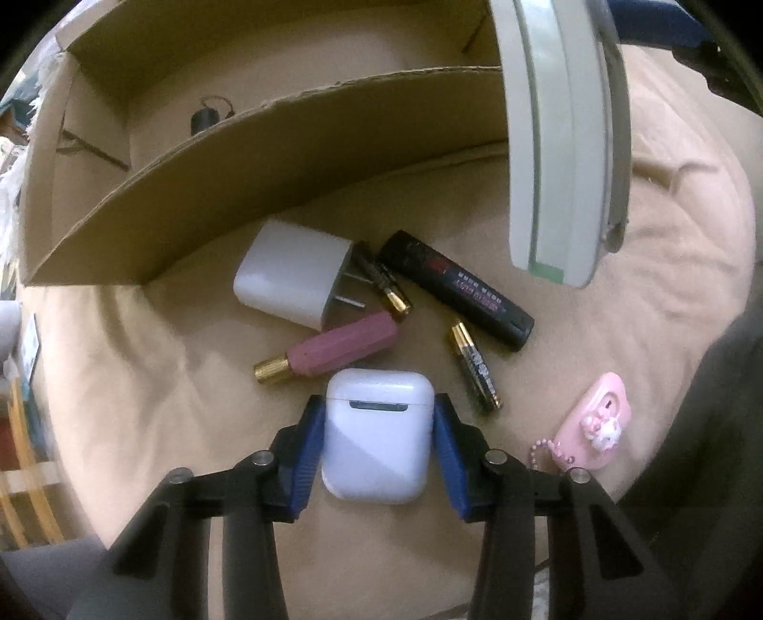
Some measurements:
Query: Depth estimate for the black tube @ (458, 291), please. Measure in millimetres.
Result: Looks like 131mm.
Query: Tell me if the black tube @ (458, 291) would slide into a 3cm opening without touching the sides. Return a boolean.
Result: True
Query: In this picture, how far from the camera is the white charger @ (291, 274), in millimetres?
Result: Depth: 119mm.
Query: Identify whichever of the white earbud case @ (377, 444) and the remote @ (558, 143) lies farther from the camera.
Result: The white earbud case, I'd say.
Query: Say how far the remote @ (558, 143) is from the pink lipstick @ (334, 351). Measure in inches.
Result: About 4.1in apart.
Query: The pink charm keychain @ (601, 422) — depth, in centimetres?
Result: I'd estimate 11.0cm.
